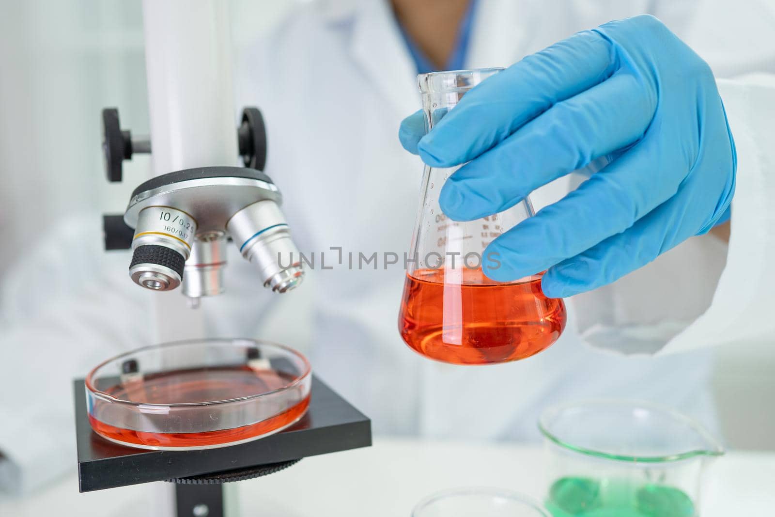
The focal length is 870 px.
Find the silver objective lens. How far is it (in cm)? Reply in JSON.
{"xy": [267, 244], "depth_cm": 31.8}
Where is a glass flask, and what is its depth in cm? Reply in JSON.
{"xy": [457, 268], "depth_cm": 33.9}
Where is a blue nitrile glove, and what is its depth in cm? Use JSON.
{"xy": [577, 129], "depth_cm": 32.5}
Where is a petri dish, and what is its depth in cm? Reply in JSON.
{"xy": [197, 394], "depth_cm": 37.0}
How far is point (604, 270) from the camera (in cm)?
35.8
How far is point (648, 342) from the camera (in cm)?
48.5
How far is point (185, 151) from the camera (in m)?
0.34
